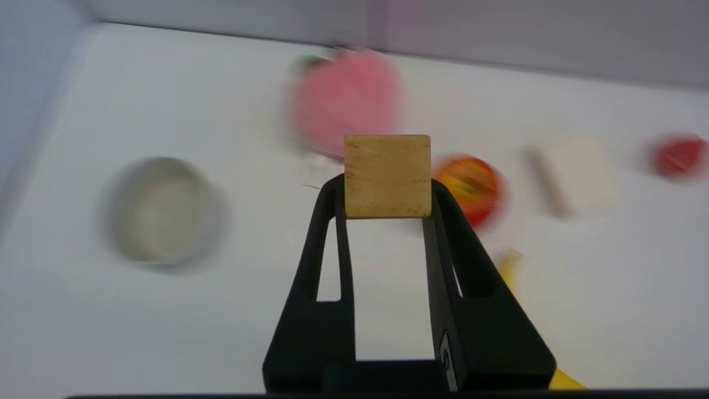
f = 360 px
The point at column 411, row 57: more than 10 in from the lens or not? Yes.
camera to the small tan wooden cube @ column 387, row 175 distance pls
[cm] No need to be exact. I'd estimate 11 cm.
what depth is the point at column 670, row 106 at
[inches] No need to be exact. I'd estimate 17 in.
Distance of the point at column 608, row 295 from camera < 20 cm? No.
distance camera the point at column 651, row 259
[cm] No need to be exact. Its depth is about 39 cm.
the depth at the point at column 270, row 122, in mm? It's roughly 466 mm from the lens.
